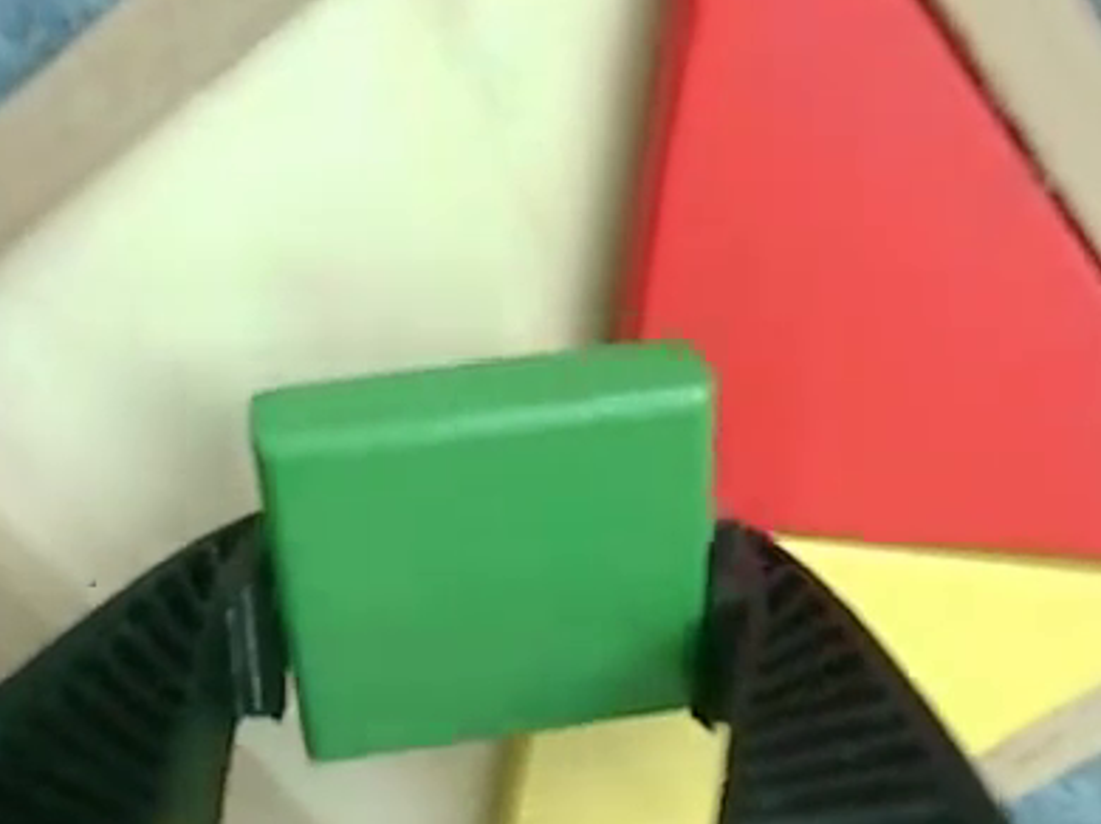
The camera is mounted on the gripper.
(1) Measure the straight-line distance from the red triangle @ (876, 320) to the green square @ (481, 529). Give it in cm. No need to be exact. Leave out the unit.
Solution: 4
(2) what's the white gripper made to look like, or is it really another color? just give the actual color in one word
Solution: black
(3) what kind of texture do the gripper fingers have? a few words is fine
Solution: ridged, with parallel ribs
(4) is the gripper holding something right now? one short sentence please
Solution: yes, it's holding a green block.
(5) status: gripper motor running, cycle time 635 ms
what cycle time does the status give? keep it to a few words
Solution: 635 ms
